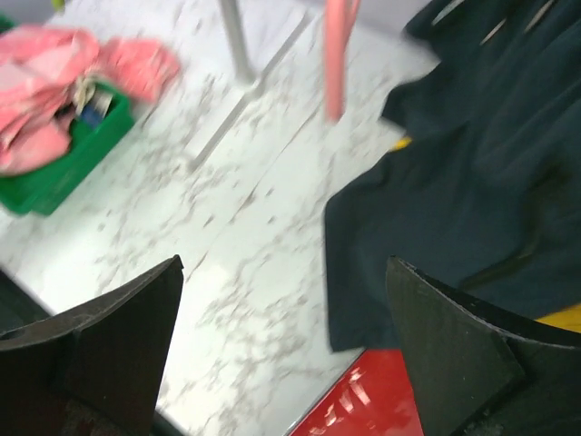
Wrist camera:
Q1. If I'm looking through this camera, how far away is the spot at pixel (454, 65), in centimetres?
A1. 56.9 centimetres

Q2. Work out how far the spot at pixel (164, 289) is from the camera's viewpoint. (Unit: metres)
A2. 0.127 metres

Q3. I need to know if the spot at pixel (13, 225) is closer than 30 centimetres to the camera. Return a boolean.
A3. False

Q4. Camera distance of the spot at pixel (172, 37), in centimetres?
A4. 68.0 centimetres

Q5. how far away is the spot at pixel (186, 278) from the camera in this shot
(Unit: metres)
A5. 0.525 metres

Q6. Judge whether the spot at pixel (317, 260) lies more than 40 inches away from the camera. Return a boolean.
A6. False

